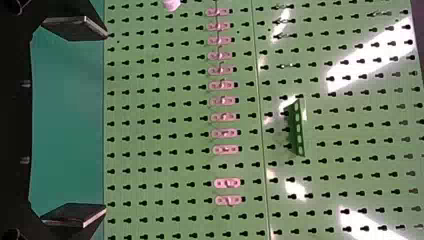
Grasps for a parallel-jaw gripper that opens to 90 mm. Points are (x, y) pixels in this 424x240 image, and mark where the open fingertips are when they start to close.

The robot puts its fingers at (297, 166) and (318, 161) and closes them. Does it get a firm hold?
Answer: No

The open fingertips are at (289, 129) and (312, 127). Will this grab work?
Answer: Yes

